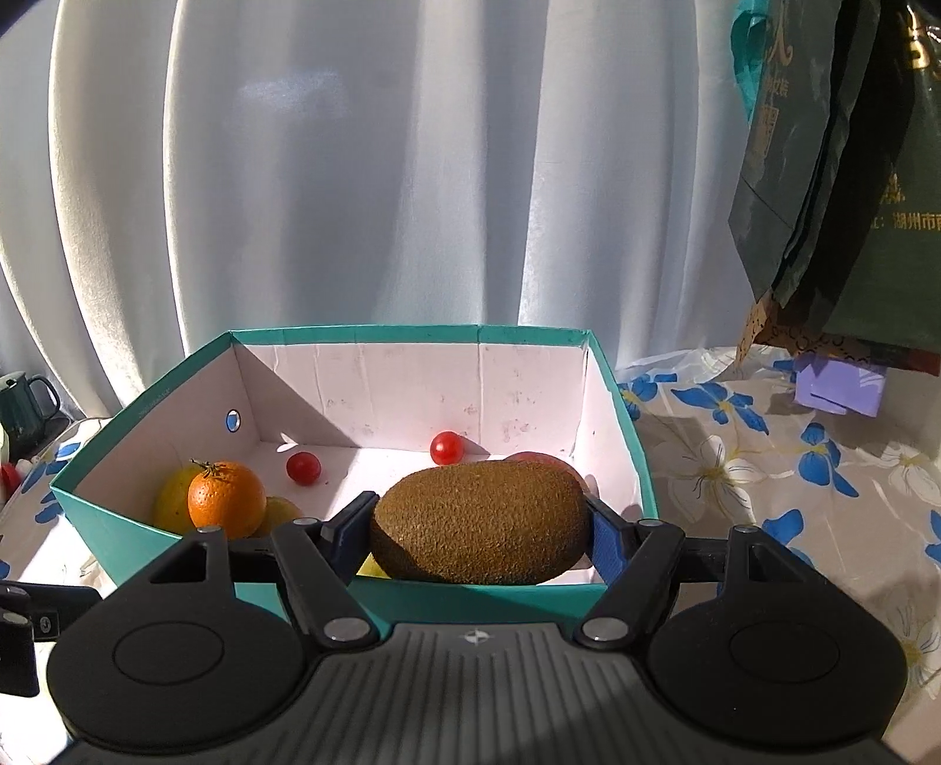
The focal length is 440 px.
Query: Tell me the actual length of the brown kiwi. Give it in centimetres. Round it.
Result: 6
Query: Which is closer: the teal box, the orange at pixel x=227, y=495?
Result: orange
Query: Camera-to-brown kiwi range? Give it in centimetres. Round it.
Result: 11
